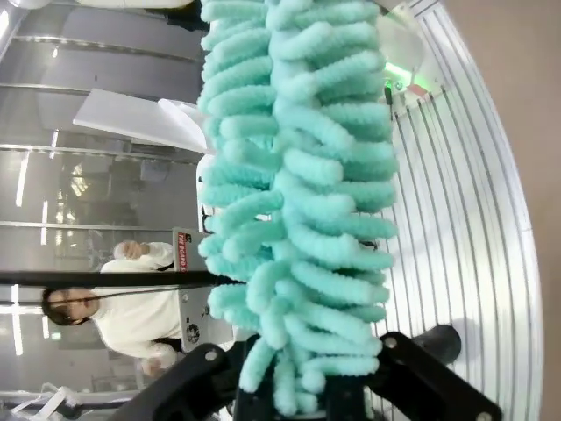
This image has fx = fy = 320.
Query: From this vantage point, how far off is the spot at pixel column 468, row 172?
Result: 0.47 m
Query: Which is closer: the spot at pixel column 181, row 106, the spot at pixel column 24, row 139?
Result: The spot at pixel column 181, row 106
Query: Does the camera see the spot at pixel column 133, row 235 at a greater distance than the spot at pixel column 141, row 60?
Result: No
